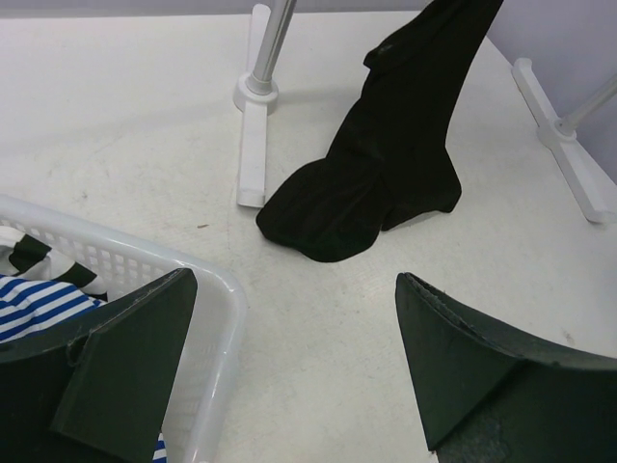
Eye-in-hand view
(1) Does dragging the white basket at (129, 260) leftward take it away from the middle of the image?
[1] yes
[2] no
Solution: 1
(2) To blur out the part of the white basket at (129, 260) for privacy, which half of the image should I blur, right or left?
[1] left
[2] right
Solution: 1
